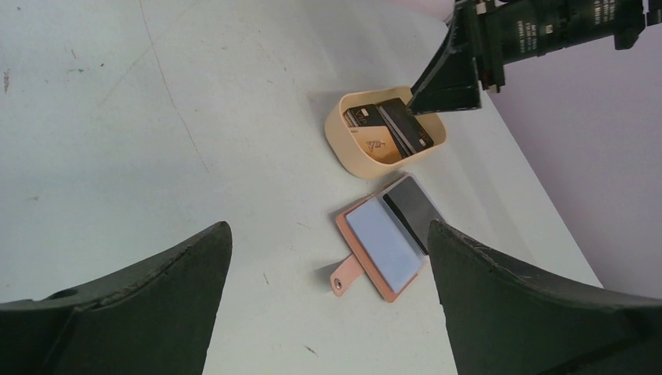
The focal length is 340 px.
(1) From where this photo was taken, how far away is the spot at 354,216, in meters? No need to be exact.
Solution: 0.36
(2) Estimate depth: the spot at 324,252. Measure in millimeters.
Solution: 332
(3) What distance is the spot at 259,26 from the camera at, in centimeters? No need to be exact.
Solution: 44
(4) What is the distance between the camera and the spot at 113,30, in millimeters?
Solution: 319
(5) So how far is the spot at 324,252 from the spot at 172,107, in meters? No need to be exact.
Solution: 0.20
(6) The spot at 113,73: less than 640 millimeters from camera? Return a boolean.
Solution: true
